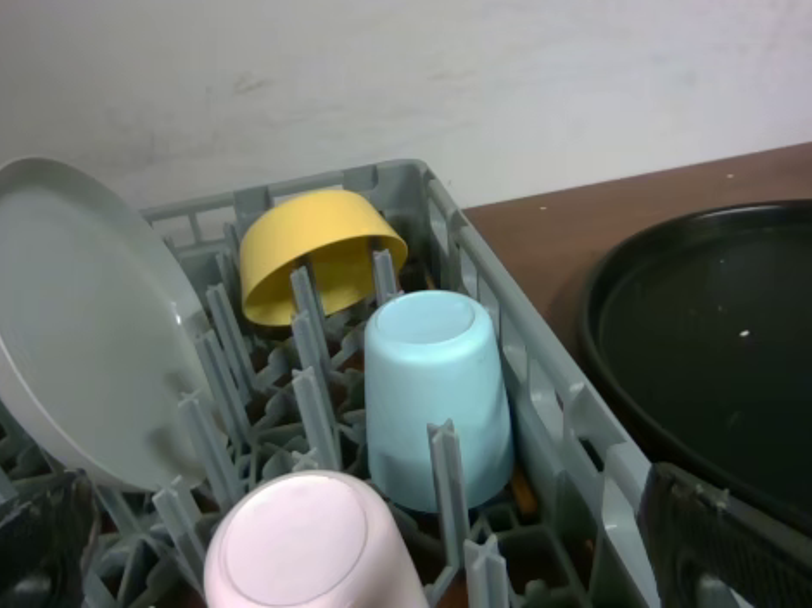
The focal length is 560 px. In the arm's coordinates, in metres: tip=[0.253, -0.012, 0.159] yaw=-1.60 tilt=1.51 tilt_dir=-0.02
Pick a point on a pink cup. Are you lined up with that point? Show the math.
Pink cup: pixel (311, 539)
Going straight down, the gripper lands: below the picture
Offset right in the picture ≈ -0.027 m
Offset up in the picture ≈ 0.042 m
Picture right, in the arm's axes = (cos(yaw), sin(yaw)) = (cos(-1.60), sin(-1.60)) = (-0.029, -1.000)
Picture up, in the arm's axes = (-sin(yaw), cos(yaw)) = (1.000, -0.029)
Move = offset right * picture right + offset up * picture up = -0.027 * (-0.029, -1.000) + 0.042 * (1.000, -0.029) = (0.043, 0.026) m
Goal = tip + move = (0.253, -0.012) + (0.043, 0.026) = (0.296, 0.014) m
Length of the move = sqrt(0.043^2 + 0.026^2) = 0.050 m
Lined up (within 0.02 m)? 0.050 >= 0.02, so no
